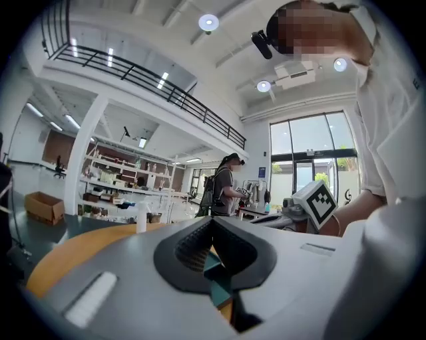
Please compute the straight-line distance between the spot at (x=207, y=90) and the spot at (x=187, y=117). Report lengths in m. 1.85 m.
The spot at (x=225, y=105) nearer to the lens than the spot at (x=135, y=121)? Nope.
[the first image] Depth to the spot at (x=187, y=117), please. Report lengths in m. 2.26 m.
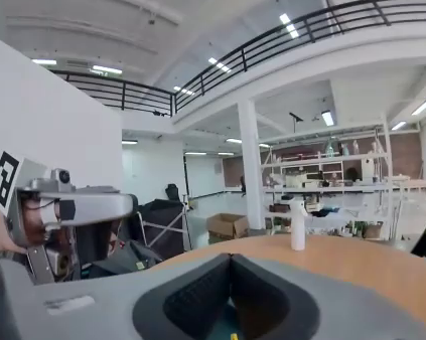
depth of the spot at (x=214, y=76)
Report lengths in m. 3.03 m.
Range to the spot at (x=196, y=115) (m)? 3.16 m.
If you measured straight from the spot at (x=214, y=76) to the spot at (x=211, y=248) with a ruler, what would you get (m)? 3.38 m.
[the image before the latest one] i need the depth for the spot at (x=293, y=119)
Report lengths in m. 3.36 m.
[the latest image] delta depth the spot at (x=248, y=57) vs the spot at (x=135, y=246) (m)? 1.67 m.
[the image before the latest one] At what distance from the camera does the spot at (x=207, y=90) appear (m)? 3.09 m.
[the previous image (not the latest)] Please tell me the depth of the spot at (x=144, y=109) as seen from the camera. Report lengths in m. 1.60 m.
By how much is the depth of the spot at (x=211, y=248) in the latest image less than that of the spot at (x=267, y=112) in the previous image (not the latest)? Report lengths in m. 3.01 m.
